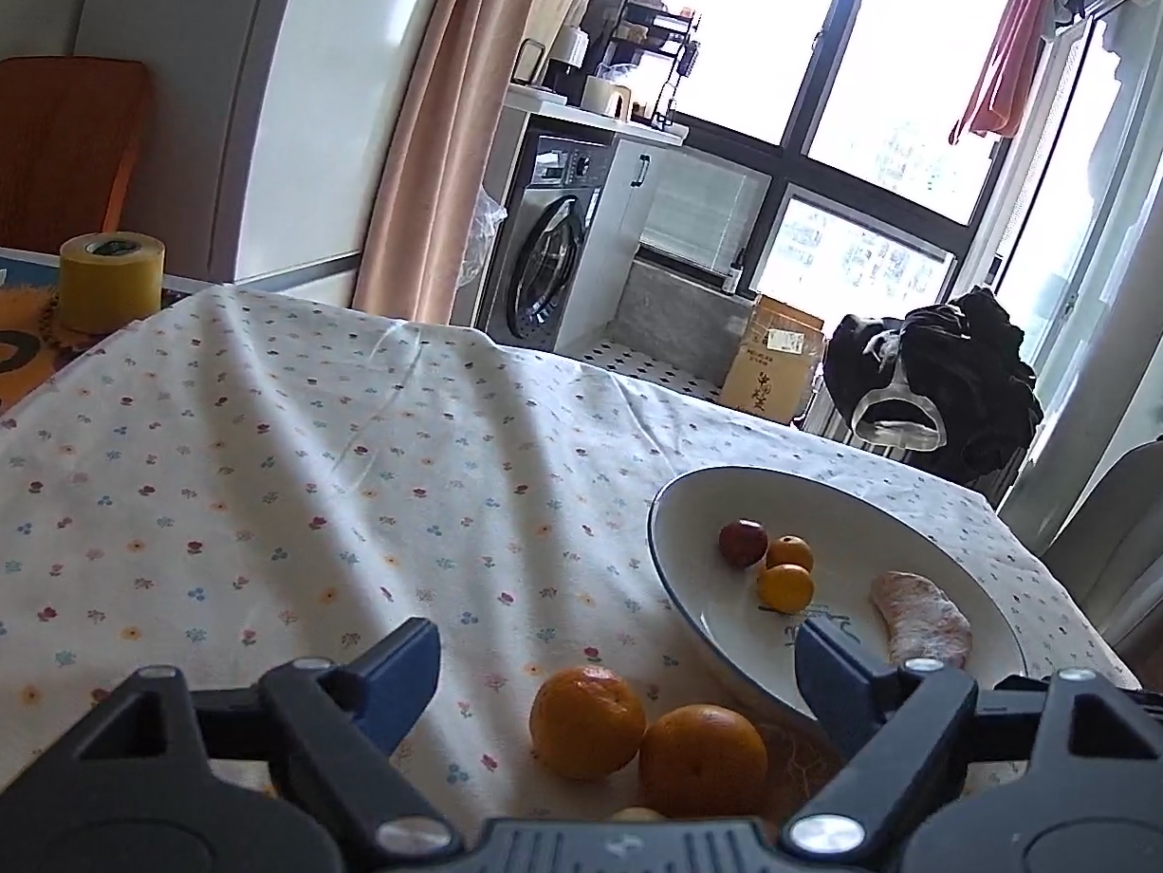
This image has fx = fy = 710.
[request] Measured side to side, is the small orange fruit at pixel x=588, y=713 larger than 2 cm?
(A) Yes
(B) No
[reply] (A)
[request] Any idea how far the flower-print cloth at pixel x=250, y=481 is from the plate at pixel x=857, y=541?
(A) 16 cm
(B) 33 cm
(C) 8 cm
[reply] (B)
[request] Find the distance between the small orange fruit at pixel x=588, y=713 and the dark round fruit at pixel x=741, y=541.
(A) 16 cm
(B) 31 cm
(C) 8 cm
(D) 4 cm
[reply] (A)
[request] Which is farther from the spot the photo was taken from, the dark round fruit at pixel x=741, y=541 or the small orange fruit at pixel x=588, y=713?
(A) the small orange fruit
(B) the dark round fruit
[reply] (B)
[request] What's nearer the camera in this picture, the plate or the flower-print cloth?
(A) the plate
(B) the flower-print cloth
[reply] (B)
